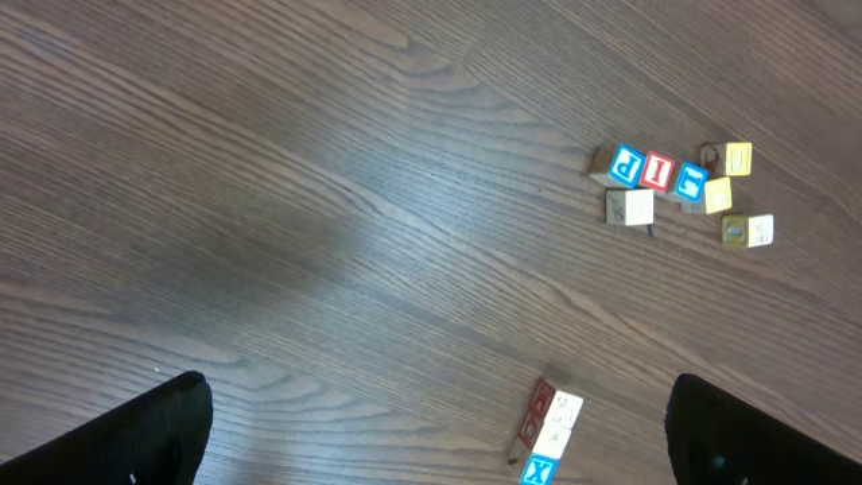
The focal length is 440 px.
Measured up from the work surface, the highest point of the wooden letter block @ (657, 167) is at 31mm.
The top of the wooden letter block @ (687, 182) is 32mm above the work surface.
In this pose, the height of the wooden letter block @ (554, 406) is 31mm.
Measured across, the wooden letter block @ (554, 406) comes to 41mm.
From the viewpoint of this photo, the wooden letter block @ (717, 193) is 405mm away.
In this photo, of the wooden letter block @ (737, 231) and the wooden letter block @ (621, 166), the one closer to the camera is the wooden letter block @ (621, 166).
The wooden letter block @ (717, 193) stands 32mm high.
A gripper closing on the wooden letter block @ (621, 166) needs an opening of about 39mm.
